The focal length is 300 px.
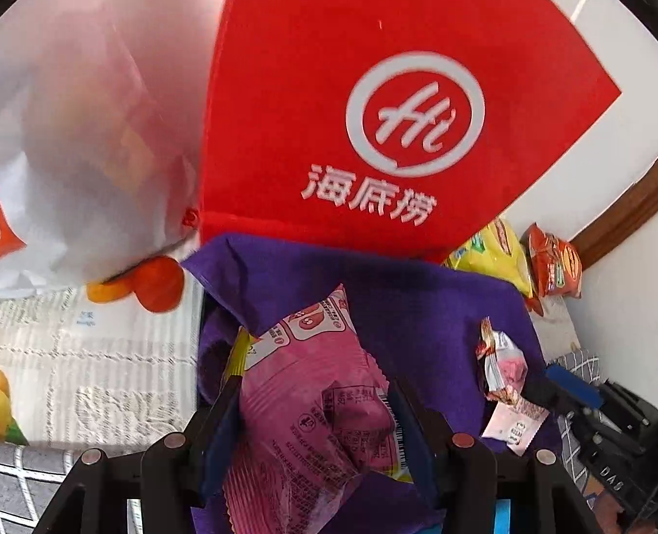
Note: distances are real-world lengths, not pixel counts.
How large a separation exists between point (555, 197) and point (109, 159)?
551 millimetres

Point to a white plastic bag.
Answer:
(70, 139)

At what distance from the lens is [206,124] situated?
0.453 feet

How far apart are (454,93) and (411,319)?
188 millimetres

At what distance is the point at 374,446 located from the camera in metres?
0.092

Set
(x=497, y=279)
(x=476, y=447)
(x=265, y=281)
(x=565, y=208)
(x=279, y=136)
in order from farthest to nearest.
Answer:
(x=565, y=208) > (x=497, y=279) > (x=265, y=281) > (x=279, y=136) > (x=476, y=447)

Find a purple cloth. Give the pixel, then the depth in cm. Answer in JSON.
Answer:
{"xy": [421, 304], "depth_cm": 26.9}

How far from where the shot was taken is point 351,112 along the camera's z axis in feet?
0.475

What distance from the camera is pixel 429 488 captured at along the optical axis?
60 millimetres

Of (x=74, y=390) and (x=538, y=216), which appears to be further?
(x=538, y=216)

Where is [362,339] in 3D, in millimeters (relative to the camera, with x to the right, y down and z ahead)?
(26, 57, 228)

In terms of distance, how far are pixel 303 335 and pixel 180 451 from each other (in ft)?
0.203

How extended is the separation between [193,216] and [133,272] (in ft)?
0.230

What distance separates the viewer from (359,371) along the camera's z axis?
0.334ft

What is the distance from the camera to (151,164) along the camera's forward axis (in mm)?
159

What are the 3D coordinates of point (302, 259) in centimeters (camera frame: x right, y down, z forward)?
(-2.0, -0.6, 22.6)

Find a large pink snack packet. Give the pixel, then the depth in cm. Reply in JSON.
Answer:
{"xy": [314, 406], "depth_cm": 9.0}

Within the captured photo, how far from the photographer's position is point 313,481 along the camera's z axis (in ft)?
0.280

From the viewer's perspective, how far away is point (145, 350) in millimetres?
168

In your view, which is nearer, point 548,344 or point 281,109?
point 281,109
